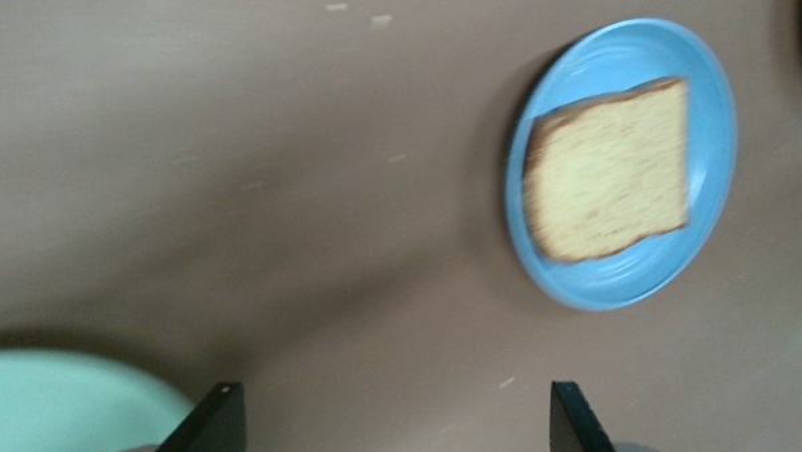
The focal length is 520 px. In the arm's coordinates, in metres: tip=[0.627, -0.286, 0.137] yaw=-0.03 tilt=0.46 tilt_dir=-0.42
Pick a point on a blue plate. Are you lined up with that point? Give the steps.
Blue plate: at (634, 51)
Spot straight below the gripper: (304, 249)
Gap right in the picture ≈ 0.231 m
Gap up in the picture ≈ 0.104 m
Picture right, in the arm's axes = (cos(yaw), sin(yaw)) = (cos(-0.03), sin(-0.03)) = (1.000, -0.030)
Picture up, in the arm's axes = (-sin(yaw), cos(yaw)) = (0.030, 1.000)
Move = gap right × picture right + gap up × picture up = 0.231 × (1.000, -0.030) + 0.104 × (0.030, 1.000) = (0.234, 0.097) m
New position = tip + move = (0.627, -0.286) + (0.234, 0.097) = (0.861, -0.189) m
Distance to move = √(0.234² + 0.097²) = 0.253 m
Lined up (within 0.02 m)? 0.253 ≥ 0.02, so no
